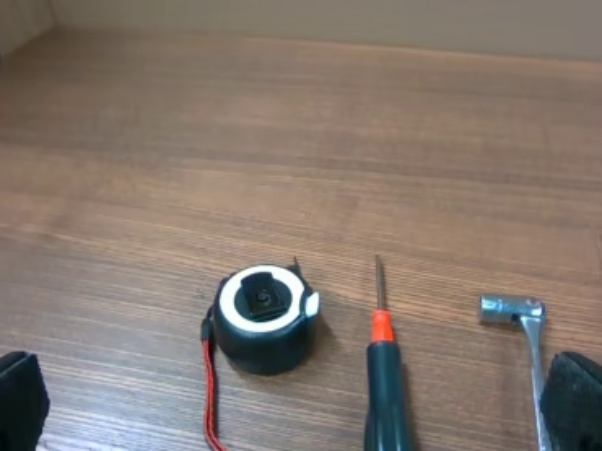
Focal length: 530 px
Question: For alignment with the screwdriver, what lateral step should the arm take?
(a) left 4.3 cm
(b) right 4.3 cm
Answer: (b)

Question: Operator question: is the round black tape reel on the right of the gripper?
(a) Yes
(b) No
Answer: (b)

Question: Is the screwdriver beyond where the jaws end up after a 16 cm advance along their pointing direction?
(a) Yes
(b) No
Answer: (b)

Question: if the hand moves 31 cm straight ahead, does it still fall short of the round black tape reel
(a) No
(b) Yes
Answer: (a)

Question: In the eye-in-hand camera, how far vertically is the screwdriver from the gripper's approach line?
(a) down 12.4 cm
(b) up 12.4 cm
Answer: (a)

